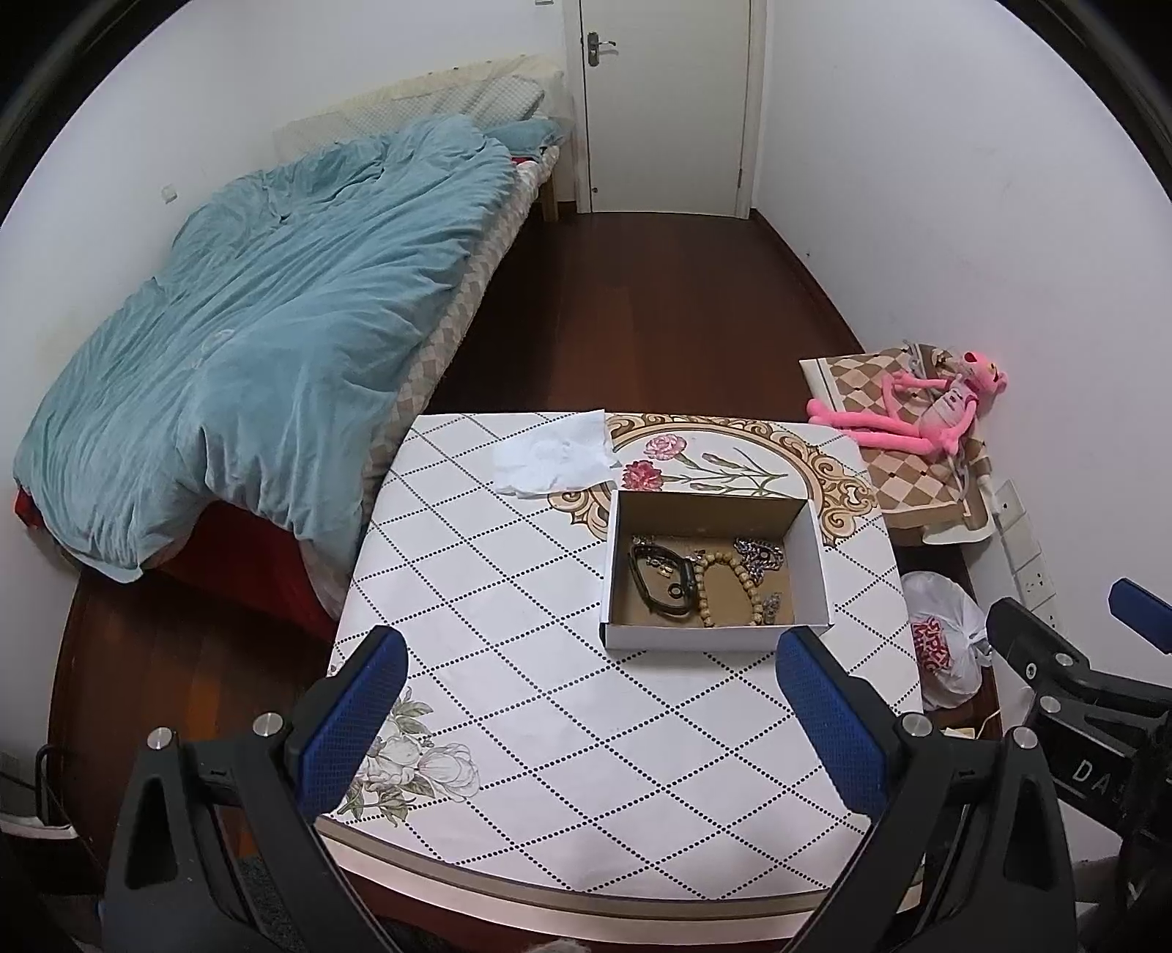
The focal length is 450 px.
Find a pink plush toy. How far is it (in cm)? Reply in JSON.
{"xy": [942, 425], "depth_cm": 70.0}
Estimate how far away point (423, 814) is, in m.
0.29
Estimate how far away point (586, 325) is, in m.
1.42
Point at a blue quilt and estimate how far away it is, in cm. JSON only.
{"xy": [246, 378], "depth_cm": 37.5}
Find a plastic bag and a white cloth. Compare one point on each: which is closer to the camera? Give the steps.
Plastic bag: at (950, 640), depth ≈ 57.7 cm
White cloth: at (568, 454), depth ≈ 49.0 cm
Comparison: 49.0 < 57.7
Closer to the camera: white cloth
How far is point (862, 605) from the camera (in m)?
0.38
